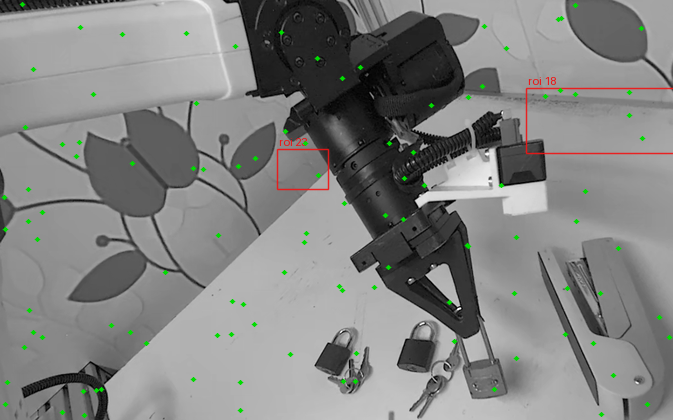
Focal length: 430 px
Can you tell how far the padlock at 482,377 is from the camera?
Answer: 34.2 centimeters
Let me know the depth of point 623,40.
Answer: 50.8 centimeters
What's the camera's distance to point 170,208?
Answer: 74.8 centimeters
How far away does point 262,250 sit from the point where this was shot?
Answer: 71.3 centimeters
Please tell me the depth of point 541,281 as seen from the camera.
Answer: 40.5 centimeters
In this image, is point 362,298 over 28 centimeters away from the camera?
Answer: Yes
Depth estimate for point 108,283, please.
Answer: 72.4 centimeters
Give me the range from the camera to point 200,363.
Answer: 59.2 centimeters
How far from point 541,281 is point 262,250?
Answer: 44.2 centimeters
